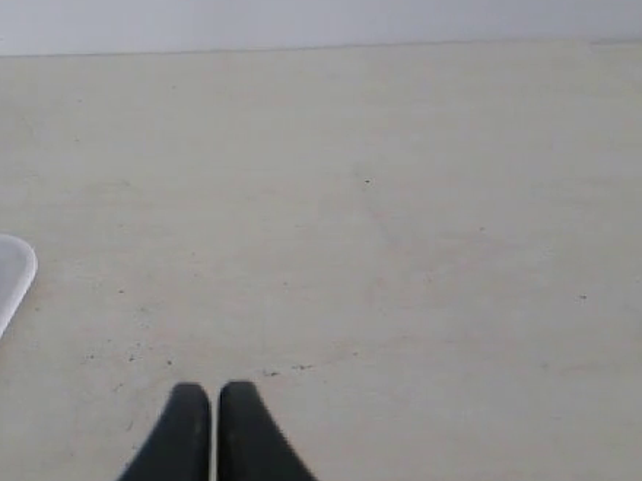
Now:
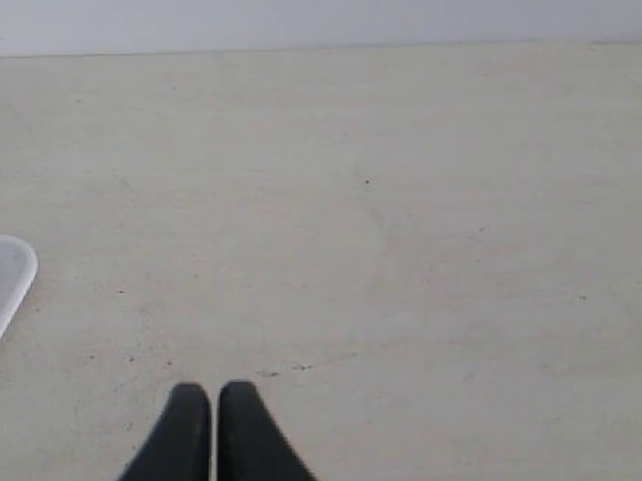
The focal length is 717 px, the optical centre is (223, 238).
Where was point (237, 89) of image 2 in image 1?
[236, 89]
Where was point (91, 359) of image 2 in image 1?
[91, 358]
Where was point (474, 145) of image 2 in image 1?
[474, 145]
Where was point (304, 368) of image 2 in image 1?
[304, 367]
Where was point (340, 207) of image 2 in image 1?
[340, 207]
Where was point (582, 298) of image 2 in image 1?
[582, 297]
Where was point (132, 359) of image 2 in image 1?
[132, 358]
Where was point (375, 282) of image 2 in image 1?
[375, 281]
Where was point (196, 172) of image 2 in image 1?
[195, 172]
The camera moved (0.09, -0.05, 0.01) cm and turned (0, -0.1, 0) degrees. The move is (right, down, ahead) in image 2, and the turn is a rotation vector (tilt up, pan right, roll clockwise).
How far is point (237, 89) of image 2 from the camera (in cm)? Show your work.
Match in image 1: (236, 89)
Lens distortion: small
Corrected for the turn = (236, 89) rotated by (0, 0.1, 0) degrees = (237, 89)
Disparity in x = 237 − 237 = 0 px, too small to triangulate
Estimated depth ≈ 59.2 cm
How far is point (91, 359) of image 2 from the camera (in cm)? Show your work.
Match in image 1: (91, 358)
Lens distortion: small
Corrected for the turn = (91, 358) rotated by (0, 0.1, 0) degrees = (92, 358)
Disparity in x = 92 − 91 = 1 px, too small to triangulate
Estimated depth ≈ 35.2 cm
